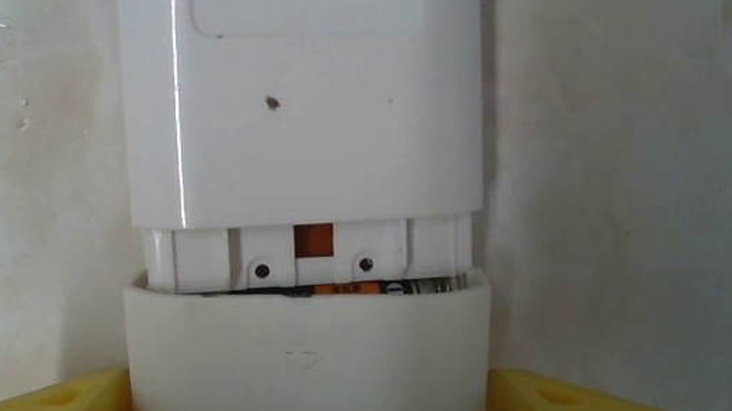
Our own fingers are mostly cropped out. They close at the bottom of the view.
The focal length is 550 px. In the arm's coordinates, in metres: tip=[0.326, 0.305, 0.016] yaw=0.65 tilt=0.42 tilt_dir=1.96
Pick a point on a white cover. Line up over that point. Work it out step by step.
White cover: at (305, 386)
Going straight down, the gripper lands at: (311, 398)
Offset right in the image ≈ -0.002 m
Offset up in the image ≈ 0.007 m
Image right, in the arm's axes = (cos(yaw), sin(yaw)) = (cos(0.65), sin(0.65)) = (0.796, 0.605)
Image up, in the arm's axes = (-sin(yaw), cos(yaw)) = (-0.605, 0.796)
Move = offset right × image right + offset up × image up = -0.002 × (0.796, 0.605) + 0.007 × (-0.605, 0.796) = (-0.006, 0.004) m
New position = tip + move = (0.326, 0.305) + (-0.006, 0.004) = (0.320, 0.309) m
Length of the move = √((-0.006)² + 0.004²) = 0.007 m
Lined up already (within 0.02 m)? 0.007 < 0.02, so yes
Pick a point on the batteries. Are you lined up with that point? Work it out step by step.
Batteries: at (350, 289)
Going straight down, the gripper lands at: (311, 398)
Offset right in the image ≈ 0.005 m
Offset up in the image ≈ 0.020 m
Image right, in the arm's axes = (cos(yaw), sin(yaw)) = (cos(0.65), sin(0.65)) = (0.796, 0.605)
Image up, in the arm's axes = (-sin(yaw), cos(yaw)) = (-0.605, 0.796)
Move = offset right × image right + offset up × image up = 0.005 × (0.796, 0.605) + 0.020 × (-0.605, 0.796) = (-0.008, 0.019) m
New position = tip + move = (0.326, 0.305) + (-0.008, 0.019) = (0.318, 0.324) m
Length of the move = √((-0.008)² + 0.019²) = 0.021 m
Lined up (within 0.02 m)? 0.021 ≥ 0.02, so no
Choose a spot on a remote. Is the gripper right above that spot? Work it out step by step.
Remote: at (301, 58)
Going straight down, the gripper lands at: (311, 398)
Offset right in the image ≈ -0.002 m
Offset up in the image ≈ 0.055 m
Image right, in the arm's axes = (cos(yaw), sin(yaw)) = (cos(0.65), sin(0.65)) = (0.796, 0.605)
Image up, in the arm's axes = (-sin(yaw), cos(yaw)) = (-0.605, 0.796)
Move = offset right × image right + offset up × image up = -0.002 × (0.796, 0.605) + 0.055 × (-0.605, 0.796) = (-0.035, 0.043) m
New position = tip + move = (0.326, 0.305) + (-0.035, 0.043) = (0.291, 0.348) m
Length of the move = √((-0.035)² + 0.043²) = 0.055 m
Lined up (within 0.02 m)? 0.055 ≥ 0.02, so no
